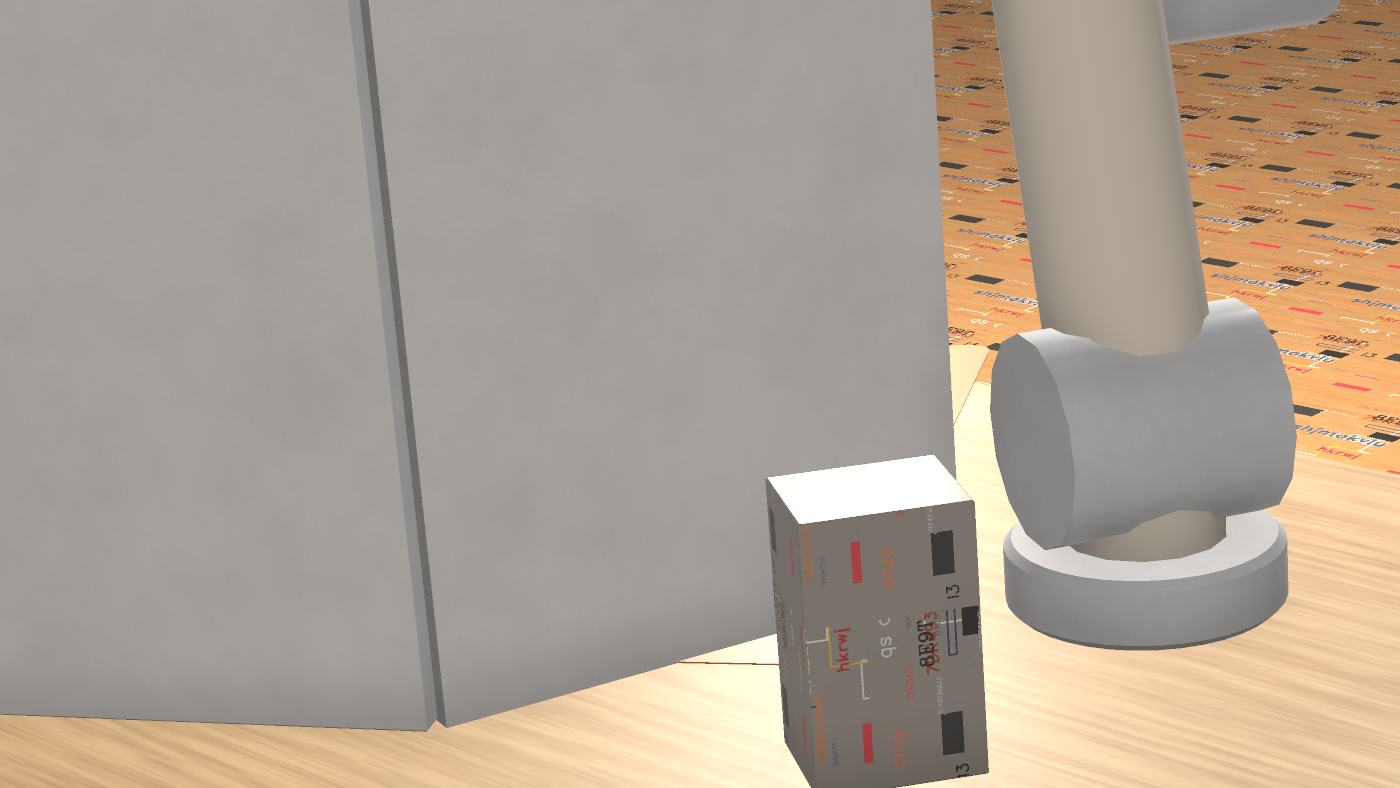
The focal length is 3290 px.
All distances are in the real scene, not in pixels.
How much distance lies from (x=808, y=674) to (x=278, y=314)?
0.29m

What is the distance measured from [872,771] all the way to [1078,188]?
0.30 meters

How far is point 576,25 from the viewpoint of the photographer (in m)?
1.46

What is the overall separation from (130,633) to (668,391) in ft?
0.90

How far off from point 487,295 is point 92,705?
28.0cm

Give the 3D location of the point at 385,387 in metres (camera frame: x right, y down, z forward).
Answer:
(-0.139, -0.003, 1.457)

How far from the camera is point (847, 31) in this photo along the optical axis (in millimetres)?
1530

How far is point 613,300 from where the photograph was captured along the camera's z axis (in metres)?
1.50

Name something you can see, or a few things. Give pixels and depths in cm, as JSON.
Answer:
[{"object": "box", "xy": [878, 624], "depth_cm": 139.3}]

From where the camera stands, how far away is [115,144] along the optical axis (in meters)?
1.45

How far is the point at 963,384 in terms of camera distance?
1.94m

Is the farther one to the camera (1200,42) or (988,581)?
(1200,42)

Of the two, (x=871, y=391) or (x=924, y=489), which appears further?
(x=871, y=391)

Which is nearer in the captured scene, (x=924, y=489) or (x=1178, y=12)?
(x=924, y=489)

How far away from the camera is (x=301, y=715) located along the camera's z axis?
1.52 m

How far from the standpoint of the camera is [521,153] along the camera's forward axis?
4.802 feet

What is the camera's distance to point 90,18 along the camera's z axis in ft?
4.71

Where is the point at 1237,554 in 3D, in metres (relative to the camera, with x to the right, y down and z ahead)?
(0.253, 0.076, 1.553)
